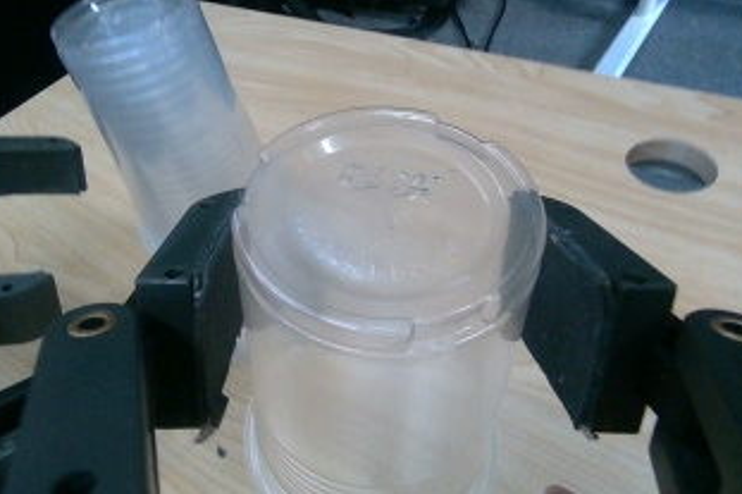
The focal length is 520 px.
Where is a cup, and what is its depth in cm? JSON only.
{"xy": [132, 34], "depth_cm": 16.6}
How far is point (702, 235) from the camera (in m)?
0.285
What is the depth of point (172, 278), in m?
0.072
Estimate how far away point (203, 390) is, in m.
0.076
